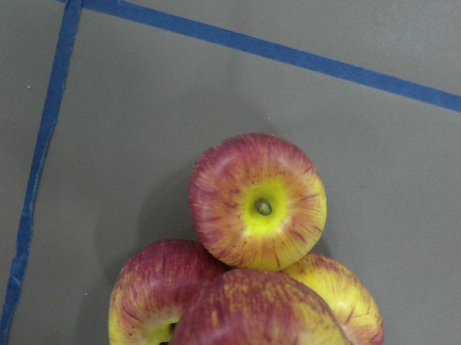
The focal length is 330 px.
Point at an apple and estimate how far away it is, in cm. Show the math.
Location: (258, 199)
Edges: (189, 201), (325, 201)
Size in the image = 325 - 189 = 136 px
Actual size ≈ 6.2 cm
Distance = focal length × actual size / size in the image = 330 × 6.2 / 136 = 15.0 cm
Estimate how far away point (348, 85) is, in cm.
20.6
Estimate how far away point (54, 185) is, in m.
0.206
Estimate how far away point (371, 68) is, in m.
0.206
